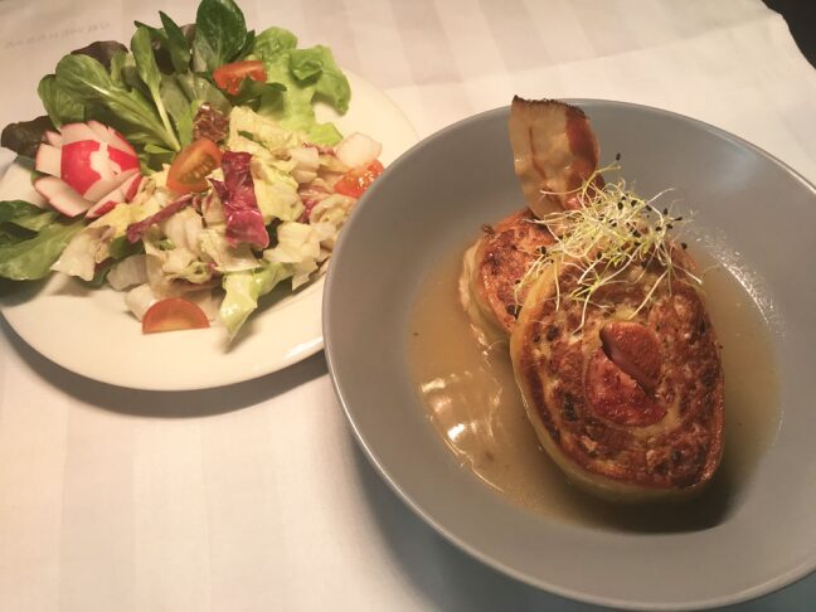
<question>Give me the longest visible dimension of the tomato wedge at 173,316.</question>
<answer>around 3.1 centimeters</answer>
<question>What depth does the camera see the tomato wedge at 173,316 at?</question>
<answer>That's 40.2 centimeters.</answer>
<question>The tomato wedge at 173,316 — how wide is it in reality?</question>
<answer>Best guess: 1.6 centimeters.</answer>
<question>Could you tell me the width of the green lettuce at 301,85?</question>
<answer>5.2 centimeters wide.</answer>
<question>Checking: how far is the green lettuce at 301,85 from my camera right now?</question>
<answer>I'd say 48.7 centimeters.</answer>
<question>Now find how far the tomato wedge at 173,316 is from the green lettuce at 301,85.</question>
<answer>About 16.7 centimeters apart.</answer>
